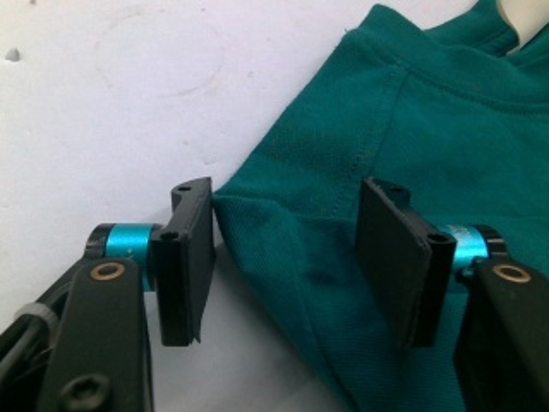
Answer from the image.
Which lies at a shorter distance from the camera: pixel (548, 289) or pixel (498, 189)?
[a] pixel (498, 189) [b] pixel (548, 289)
[b]
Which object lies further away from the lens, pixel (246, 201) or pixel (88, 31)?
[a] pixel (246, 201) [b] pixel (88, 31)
[b]
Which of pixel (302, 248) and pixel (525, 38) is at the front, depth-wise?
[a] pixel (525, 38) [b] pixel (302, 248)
[b]
